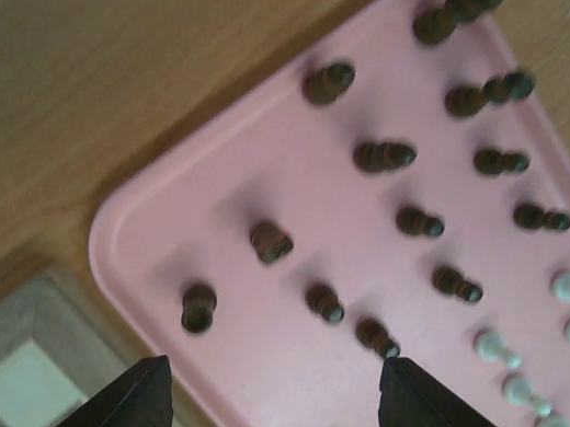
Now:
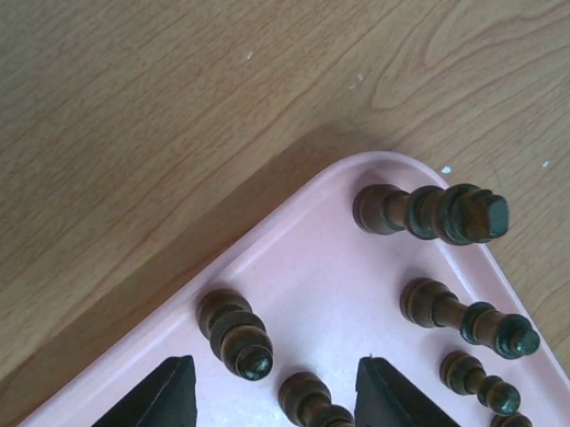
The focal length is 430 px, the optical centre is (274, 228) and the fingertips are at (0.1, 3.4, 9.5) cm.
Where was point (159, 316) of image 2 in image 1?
[269, 84]
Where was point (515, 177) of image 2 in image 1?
[545, 18]
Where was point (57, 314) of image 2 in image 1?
[217, 78]
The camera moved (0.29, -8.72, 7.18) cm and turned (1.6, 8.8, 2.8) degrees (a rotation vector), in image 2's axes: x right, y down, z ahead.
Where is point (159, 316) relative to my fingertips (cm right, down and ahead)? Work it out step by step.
In image 1: (269, 84)
Lens distortion: small
Without the rotation = (269, 84) rotated by (-1.6, -8.8, -2.8) degrees = (196, 97)
Parallax in y = 97 - 316 = -219 px
Pixels from centre = 97 - 228 = -131 px
Depth = (focal length * move down - pixels from centre * move ahead) / parallax = (430 * (-8.72) - (-131) * 7.18) / (-219) = (-3749.6 - (-940.58)) / (-219) = -2809.02 / (-219) = 12.8 cm
Right of the camera = (x - centre x) * depth / focal length = (159 - 274) * 12.8 / 430 = -3.4 cm
Down from the camera = (y - centre y) * depth / focal length = (316 - 228) * 12.8 / 430 = 2.6 cm
From the fingertips = (right, down, depth) - fingertips = (-3.4, 2.6, 12.8) - (0.1, 3.4, 9.5) = (-3.5, -0.8, 3.3) cm
Would the fingertips close on that exact spot? no
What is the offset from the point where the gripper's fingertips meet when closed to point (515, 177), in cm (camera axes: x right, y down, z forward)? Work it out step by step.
In image 1: (545, 18)
Lens distortion: small
Without the rotation = (545, 18) rotated by (-1.6, -8.8, -2.8) degrees = (449, 38)
Parallax in y = 38 - 177 = -139 px
Pixels from centre = 38 - 228 = -190 px
Depth = (focal length * move down - pixels from centre * move ahead) / parallax = (430 * (-8.72) - (-190) * 7.18) / (-139) = (-3749.6 - (-1364.2)) / (-139) = -2385.4 / (-139) = 17.2 cm
Right of the camera ≈ 9.8 cm
Down from the camera ≈ -2.1 cm
From the fingertips = (right, down, depth) - fingertips = (9.8, -2.1, 17.2) - (0.1, 3.4, 9.5) = (9.7, -5.5, 7.7) cm
Would the fingertips close on that exact spot? no
